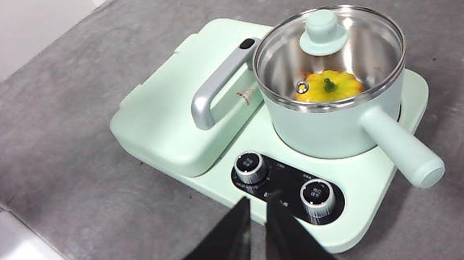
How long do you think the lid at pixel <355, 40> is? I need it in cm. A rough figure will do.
I'd put the lid at pixel <355, 40> at 15 cm.
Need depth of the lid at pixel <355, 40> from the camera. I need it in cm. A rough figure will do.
I'd estimate 40 cm.
